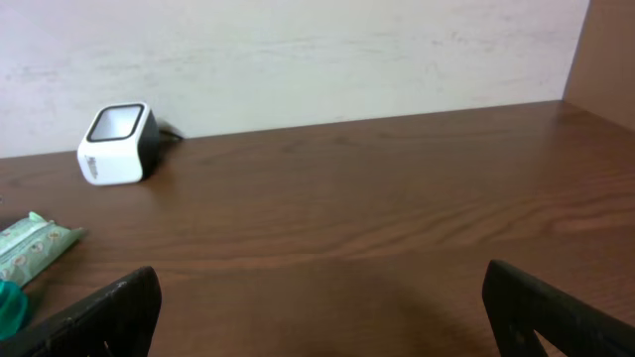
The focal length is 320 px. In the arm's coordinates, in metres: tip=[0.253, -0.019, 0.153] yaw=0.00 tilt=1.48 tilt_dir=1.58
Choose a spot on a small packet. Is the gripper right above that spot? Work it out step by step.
Small packet: pixel (36, 241)
Spot straight below the gripper: below the picture
Offset right in the picture ~ -0.308 m
Offset up in the picture ~ 0.190 m
Picture right, in the arm's axes = (cos(yaw), sin(yaw)) = (cos(0.00), sin(0.00)) = (1.000, 0.000)
Picture up, in the arm's axes = (-sin(yaw), cos(yaw)) = (0.000, 1.000)
Move = offset right * picture right + offset up * picture up = -0.308 * (1.000, 0.000) + 0.190 * (0.000, 1.000) = (-0.308, 0.190) m
New position = tip + move = (0.253, -0.019) + (-0.308, 0.190) = (-0.055, 0.171) m
Length of the move = sqrt((-0.308)**2 + 0.190**2) = 0.362 m
Lined up (within 0.02 m)? 0.362 >= 0.02, so no
